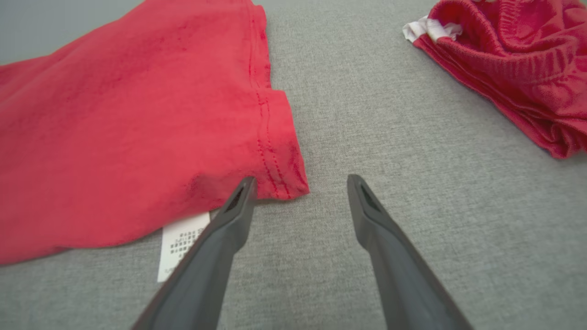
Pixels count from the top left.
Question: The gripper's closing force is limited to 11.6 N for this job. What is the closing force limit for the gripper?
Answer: The closing force limit is 11.6 N.

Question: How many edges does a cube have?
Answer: A cube has 12 edges.

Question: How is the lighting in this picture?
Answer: The lighting is soft and fairly even, with slightly darker corners.

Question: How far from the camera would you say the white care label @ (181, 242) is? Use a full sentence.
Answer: From the viewpoint of this photo, the white care label @ (181, 242) is 115 millimetres away.

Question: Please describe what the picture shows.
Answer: Two dark gripper fingers point toward a flat piece of red fabric on a grey surface, with another bunched red fabric item at the upper right.

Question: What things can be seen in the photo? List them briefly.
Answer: Two red cloth items, white tags, gripper fingers, grey surface

